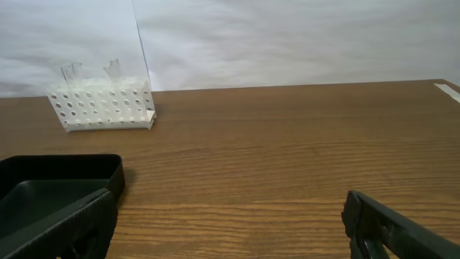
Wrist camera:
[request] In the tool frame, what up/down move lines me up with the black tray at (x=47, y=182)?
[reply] down: 0.163 m
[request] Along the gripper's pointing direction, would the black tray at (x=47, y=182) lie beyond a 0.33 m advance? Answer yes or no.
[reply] no
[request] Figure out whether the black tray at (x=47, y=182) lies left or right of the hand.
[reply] left
